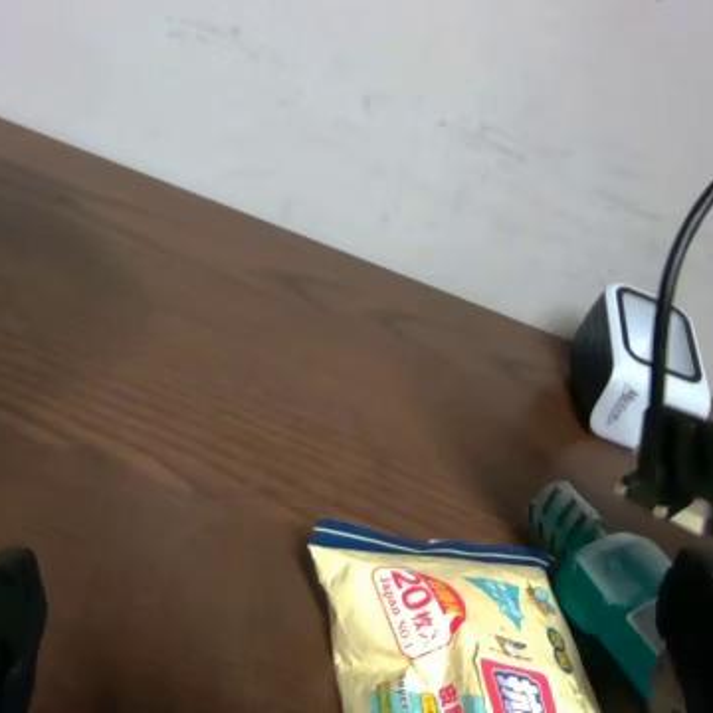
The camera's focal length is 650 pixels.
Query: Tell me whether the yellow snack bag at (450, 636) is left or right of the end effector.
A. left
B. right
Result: B
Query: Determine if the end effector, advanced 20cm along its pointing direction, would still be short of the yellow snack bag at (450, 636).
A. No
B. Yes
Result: A
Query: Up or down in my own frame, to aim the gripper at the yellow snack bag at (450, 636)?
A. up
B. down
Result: B
